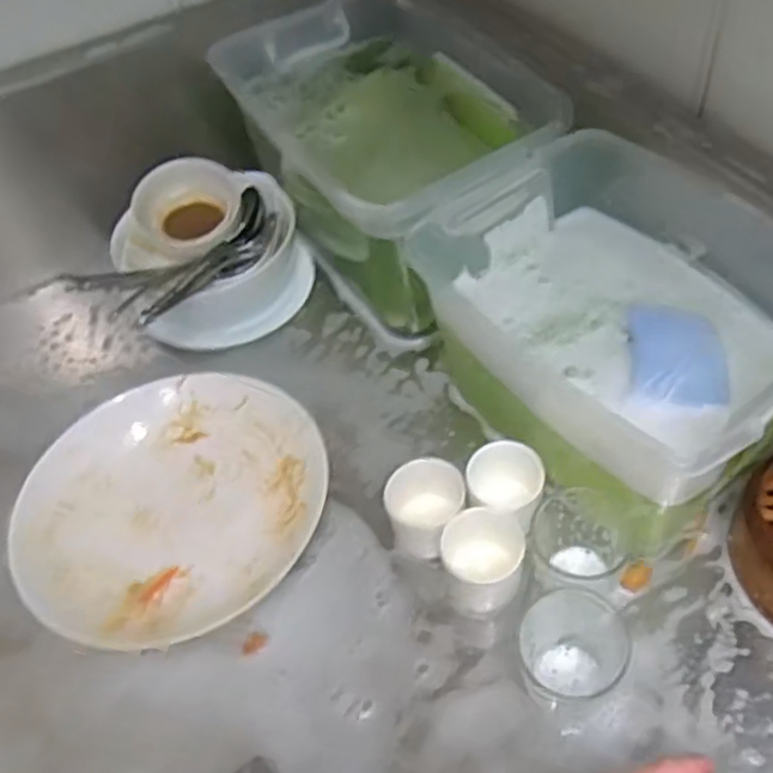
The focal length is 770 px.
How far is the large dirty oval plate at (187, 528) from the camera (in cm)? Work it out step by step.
Edges: (10, 512), (322, 512)
True span ~ 27.2 cm
Apparent span = 322 - 10 = 312 px
Distance = focal length * true span / apparent span = 770 * 27.2 / 312 = 67.1 cm
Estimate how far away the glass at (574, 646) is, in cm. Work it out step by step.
Edges: (575, 587), (575, 705)
True span ~ 8.8 cm
Apparent span = 705 - 587 = 118 px
Distance = focal length * true span / apparent span = 770 * 8.8 / 118 = 57.4 cm
